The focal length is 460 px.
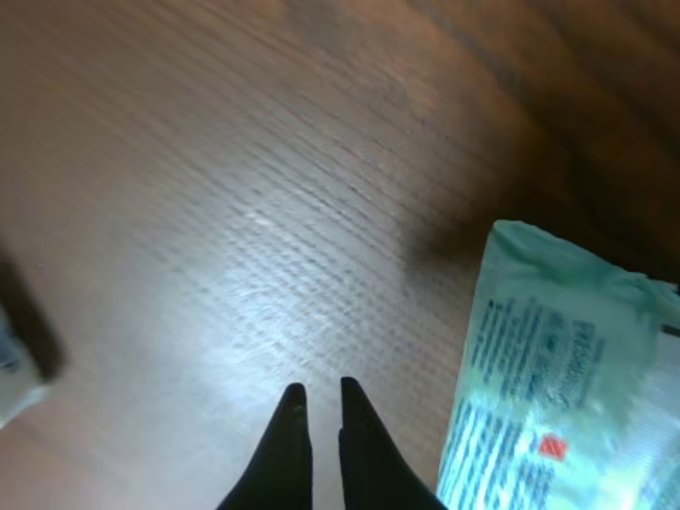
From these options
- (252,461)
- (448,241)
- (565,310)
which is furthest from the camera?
(448,241)

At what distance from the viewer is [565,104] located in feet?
0.362

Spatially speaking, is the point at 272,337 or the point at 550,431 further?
the point at 272,337

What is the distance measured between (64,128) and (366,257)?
103mm

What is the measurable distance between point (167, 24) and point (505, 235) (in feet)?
0.349

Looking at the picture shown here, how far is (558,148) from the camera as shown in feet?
0.372

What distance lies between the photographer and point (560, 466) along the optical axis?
10.6cm

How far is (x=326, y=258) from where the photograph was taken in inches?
5.26

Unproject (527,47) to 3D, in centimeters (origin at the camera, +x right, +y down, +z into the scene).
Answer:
(4.3, -4.8, 10.9)

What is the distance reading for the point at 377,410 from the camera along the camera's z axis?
0.474 feet

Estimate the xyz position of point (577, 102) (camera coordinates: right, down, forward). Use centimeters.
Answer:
(5.5, -3.6, 11.0)

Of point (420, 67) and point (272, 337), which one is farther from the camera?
point (272, 337)

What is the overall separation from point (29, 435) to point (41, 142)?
0.406 feet

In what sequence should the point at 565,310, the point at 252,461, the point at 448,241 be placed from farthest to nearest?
1. the point at 448,241
2. the point at 565,310
3. the point at 252,461

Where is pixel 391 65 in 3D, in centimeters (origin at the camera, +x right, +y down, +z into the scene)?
(1.3, -4.7, 11.5)

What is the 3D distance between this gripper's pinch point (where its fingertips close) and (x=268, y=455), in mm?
32

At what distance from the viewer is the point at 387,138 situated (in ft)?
0.395

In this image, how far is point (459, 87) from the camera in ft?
0.373

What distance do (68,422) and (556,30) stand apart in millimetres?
208

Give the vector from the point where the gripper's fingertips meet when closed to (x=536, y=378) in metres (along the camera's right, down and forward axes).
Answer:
(0.050, -0.007, 0.010)

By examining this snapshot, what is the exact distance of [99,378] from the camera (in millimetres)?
165

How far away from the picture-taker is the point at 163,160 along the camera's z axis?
0.135 m

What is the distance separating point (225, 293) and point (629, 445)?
0.365ft

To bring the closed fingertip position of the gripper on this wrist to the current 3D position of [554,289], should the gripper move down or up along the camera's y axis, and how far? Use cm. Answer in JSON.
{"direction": "up", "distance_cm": 2.7}

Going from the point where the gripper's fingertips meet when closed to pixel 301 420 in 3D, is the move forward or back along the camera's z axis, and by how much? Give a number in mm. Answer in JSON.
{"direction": "back", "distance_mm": 20}

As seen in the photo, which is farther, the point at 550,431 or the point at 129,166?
the point at 129,166

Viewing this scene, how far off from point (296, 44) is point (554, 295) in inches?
3.44
